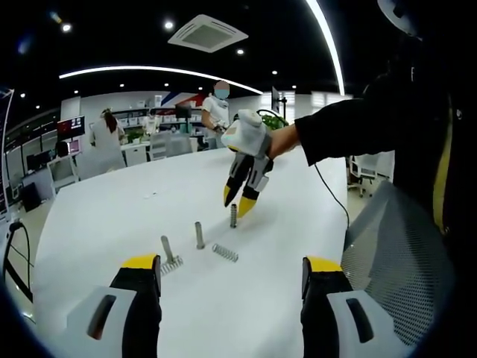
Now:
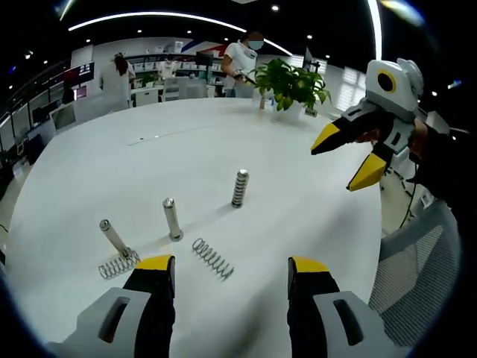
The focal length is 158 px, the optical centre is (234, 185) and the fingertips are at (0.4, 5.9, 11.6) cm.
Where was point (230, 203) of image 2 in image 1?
[229, 226]
